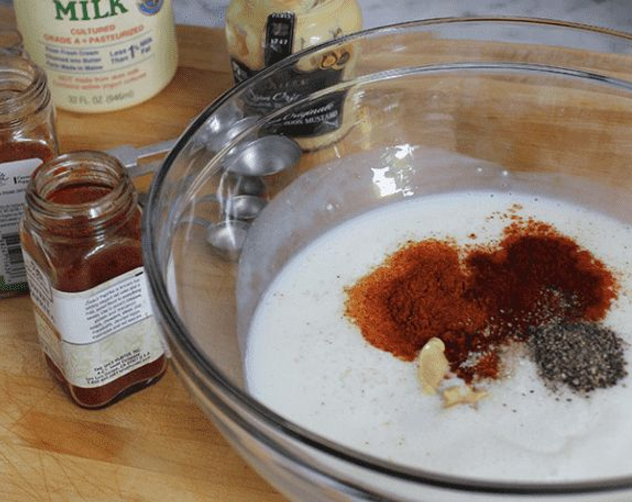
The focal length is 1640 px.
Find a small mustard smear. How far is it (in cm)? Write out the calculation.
Position in the image: (438, 372)
Endpoints: (420, 350), (472, 404)
Size in pixels = √((472 - 420)² + (404 - 350)²) = 75 px
True size ≈ 2.9 cm
Distance from the camera = focal length × true size / size in pixels = 1640 × 2.9 / 75 = 63.4 cm
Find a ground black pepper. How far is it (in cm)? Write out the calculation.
Position in the image: (577, 355)
Endpoints: (527, 344), (624, 365)
Size in pixels = √((624 - 527)² + (365 - 344)²) = 99 px
True size ≈ 4.0 cm
Distance from the camera = focal length × true size / size in pixels = 1640 × 4.0 / 99 = 66.3 cm
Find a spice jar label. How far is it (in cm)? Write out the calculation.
Position in the image: (96, 327)
Endpoints: (32, 298), (163, 351)
Size in pixels = √((163 - 32)² + (351 - 298)²) = 141 px
True size ≈ 5.7 cm
Distance from the camera = focal length × true size / size in pixels = 1640 × 5.7 / 141 = 66.3 cm
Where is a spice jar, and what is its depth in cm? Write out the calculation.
Position in the image: (90, 278)
Endpoints: (69, 153), (109, 401)
Size in pixels = √((109 - 69)² + (401 - 153)²) = 251 px
True size ≈ 9.9 cm
Distance from the camera = focal length × true size / size in pixels = 1640 × 9.9 / 251 = 64.7 cm
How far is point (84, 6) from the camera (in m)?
0.768
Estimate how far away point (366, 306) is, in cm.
68.1
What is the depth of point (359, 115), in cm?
75.2
